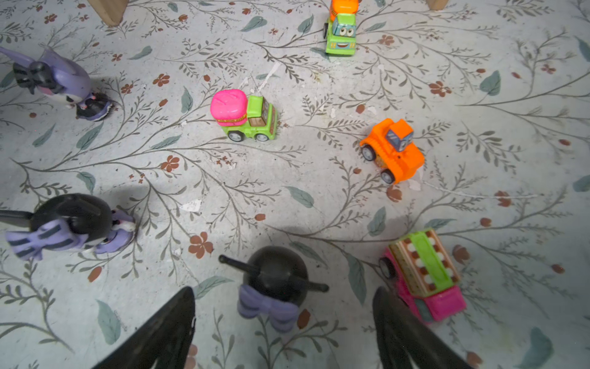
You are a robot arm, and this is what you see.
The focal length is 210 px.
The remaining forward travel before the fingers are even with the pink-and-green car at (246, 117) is 10.5 centimetres.
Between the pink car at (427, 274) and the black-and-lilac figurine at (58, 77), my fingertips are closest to the pink car.
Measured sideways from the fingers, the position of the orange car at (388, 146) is 7.9 centimetres right.
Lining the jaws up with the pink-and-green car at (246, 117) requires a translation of 2.7 centimetres left and 5.5 centimetres up.
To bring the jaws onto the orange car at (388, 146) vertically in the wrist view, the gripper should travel 3.9 centimetres up.
